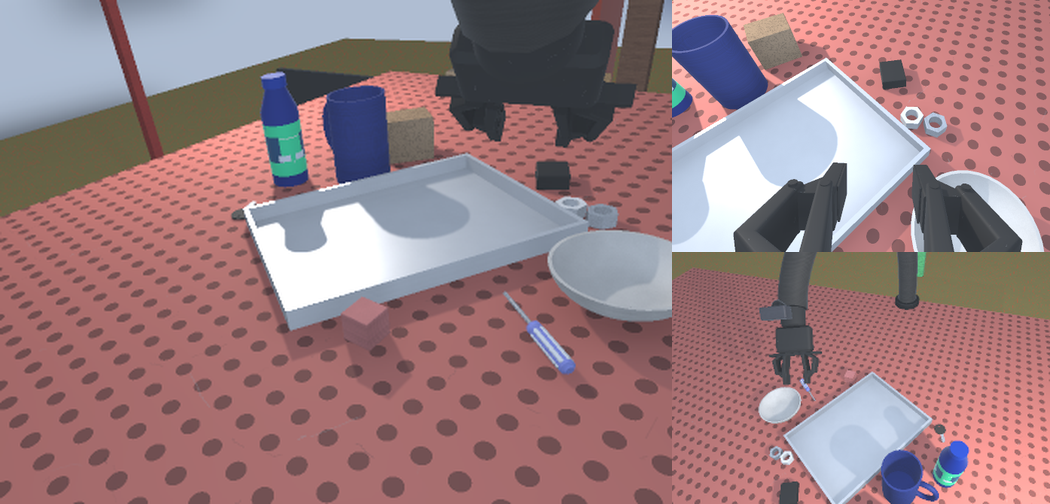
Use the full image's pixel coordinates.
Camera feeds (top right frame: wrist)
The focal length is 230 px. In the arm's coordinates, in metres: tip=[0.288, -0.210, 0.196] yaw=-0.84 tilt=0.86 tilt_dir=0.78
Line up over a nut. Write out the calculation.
Nut: pixel (914, 113)
Where the gripper would land if lowered vertically: (886, 219)
Error right in the image ≈ 0.036 m
Error up in the image ≈ 0.127 m
Image right, in the arm's axes = (cos(yaw), sin(yaw)) = (cos(-0.84), sin(-0.84)) = (0.667, -0.745)
Image up, in the arm's axes = (-sin(yaw), cos(yaw)) = (0.745, 0.667)
Move = error right · image right + error up · image up = 0.036 · (0.667, -0.745) + 0.127 · (0.745, 0.667) = (0.119, 0.058) m
Target = tip + move = (0.288, -0.210) + (0.119, 0.058) = (0.407, -0.152) m
Length of the move = √(0.119² + 0.058²) = 0.132 m
Already lined up (within 0.02 m)? 0.132 ≥ 0.02, so no
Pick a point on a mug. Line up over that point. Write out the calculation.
Mug: pixel (716, 60)
Where the gripper would land if lowered vertically: (886, 219)
Error right in the image ≈ -0.196 m
Error up in the image ≈ 0.148 m
Image right, in the arm's axes = (cos(yaw), sin(yaw)) = (cos(-0.84), sin(-0.84)) = (0.667, -0.745)
Image up, in the arm's axes = (-sin(yaw), cos(yaw)) = (0.745, 0.667)
Move = error right · image right + error up · image up = -0.196 · (0.667, -0.745) + 0.148 · (0.745, 0.667) = (-0.020, 0.245) m
Target = tip + move = (0.288, -0.210) + (-0.020, 0.245) = (0.268, 0.035) m
Length of the move = √((-0.020)² + 0.245²) = 0.246 m
Already lined up (within 0.02 m)? 0.246 ≥ 0.02, so no
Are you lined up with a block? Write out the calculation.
Block: pixel (893, 74)
Where the gripper would land if lowered vertically: (886, 219)
Error right in the image ≈ 0.008 m
Error up in the image ≈ 0.186 m
Image right, in the arm's axes = (cos(yaw), sin(yaw)) = (cos(-0.84), sin(-0.84)) = (0.667, -0.745)
Image up, in the arm's axes = (-sin(yaw), cos(yaw)) = (0.745, 0.667)
Move = error right · image right + error up · image up = 0.008 · (0.667, -0.745) + 0.186 · (0.745, 0.667) = (0.144, 0.118) m
Target = tip + move = (0.288, -0.210) + (0.144, 0.118) = (0.432, -0.092) m
Length of the move = √(0.144² + 0.118²) = 0.186 m
Lined up (within 0.02 m)? 0.186 ≥ 0.02, so no
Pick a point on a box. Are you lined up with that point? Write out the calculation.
Box: pixel (772, 41)
Where the gripper would land if lowered vertically: (886, 219)
Error right in the image ≈ -0.175 m
Error up in the image ≈ 0.232 m
Image right, in the arm's axes = (cos(yaw), sin(yaw)) = (cos(-0.84), sin(-0.84)) = (0.667, -0.745)
Image up, in the arm's axes = (-sin(yaw), cos(yaw)) = (0.745, 0.667)
Move = error right · image right + error up · image up = -0.175 · (0.667, -0.745) + 0.232 · (0.745, 0.667) = (0.056, 0.285) m
Target = tip + move = (0.288, -0.210) + (0.056, 0.285) = (0.344, 0.075) m
Length of the move = √(0.056² + 0.285²) = 0.290 m
Lined up (within 0.02 m)? 0.290 ≥ 0.02, so no
